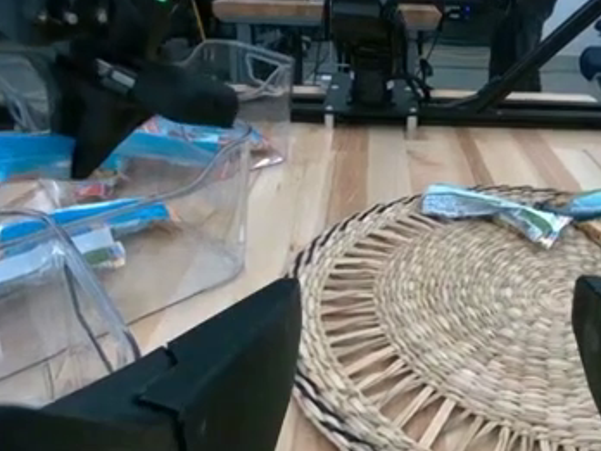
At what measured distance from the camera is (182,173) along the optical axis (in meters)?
0.573

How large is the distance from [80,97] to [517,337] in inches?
12.49

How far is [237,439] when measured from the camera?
0.078 m

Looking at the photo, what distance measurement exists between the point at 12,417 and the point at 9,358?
0.349m

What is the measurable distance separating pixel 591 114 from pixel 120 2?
1.968 feet

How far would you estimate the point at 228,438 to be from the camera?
0.248 ft

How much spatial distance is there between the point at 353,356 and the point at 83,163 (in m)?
0.227

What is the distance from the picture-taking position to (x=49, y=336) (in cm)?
35.7

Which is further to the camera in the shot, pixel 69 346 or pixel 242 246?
pixel 242 246

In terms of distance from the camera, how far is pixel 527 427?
26.9cm

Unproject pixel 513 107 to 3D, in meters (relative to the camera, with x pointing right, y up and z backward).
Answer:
(0.286, 0.158, -0.712)

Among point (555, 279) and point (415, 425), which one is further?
point (555, 279)

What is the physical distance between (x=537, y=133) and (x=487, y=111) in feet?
0.236

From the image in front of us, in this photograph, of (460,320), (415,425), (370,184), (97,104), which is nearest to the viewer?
(415,425)

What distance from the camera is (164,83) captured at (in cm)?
34.9

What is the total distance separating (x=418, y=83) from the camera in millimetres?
726

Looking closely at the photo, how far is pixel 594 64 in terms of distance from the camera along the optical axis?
2634 millimetres

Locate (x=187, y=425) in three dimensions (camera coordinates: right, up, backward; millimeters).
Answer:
(-12, -22, -64)

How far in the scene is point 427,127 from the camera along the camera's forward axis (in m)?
0.706

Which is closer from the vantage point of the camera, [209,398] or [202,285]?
[209,398]

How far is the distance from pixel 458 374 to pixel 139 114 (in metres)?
0.266

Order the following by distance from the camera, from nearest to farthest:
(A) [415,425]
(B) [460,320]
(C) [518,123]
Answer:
(A) [415,425] → (B) [460,320] → (C) [518,123]

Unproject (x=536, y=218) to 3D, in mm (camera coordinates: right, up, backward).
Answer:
(192, 5, -432)
